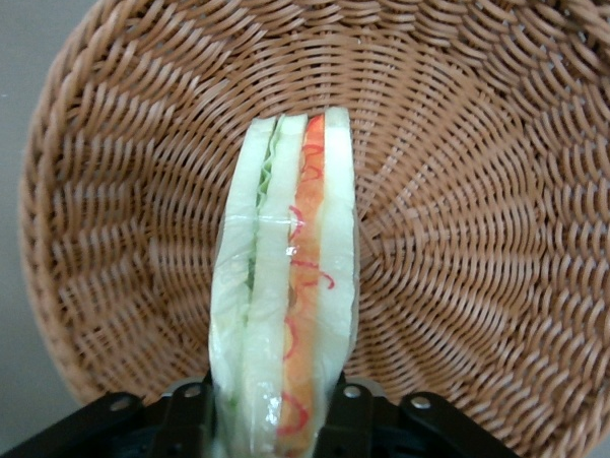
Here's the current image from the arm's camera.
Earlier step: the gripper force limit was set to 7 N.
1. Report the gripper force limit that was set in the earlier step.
The gripper force limit was set to 7 N.
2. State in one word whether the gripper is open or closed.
Open
3. Pick the nearer of the sandwich at (289,291) and the spot at (541,250).
The sandwich at (289,291)
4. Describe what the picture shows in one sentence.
A sandwich in clear plastic wrap lies in a round woven basket, with black gripper fingers at the bottom edge of the view.
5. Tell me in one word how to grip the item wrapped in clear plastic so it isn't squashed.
Gently
6. Is the spot at (167,96) at less than 4.2 in from the camera? Yes or no?
No
7. What's the range from the camera to the spot at (79,13)? Answer in inches.
8.3 in
8. Would the spot at (287,334) be farther from the viewpoint than the spot at (71,157)? Yes or no?
No
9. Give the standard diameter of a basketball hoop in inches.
A standard basketball hoop is 18 inches in diameter.
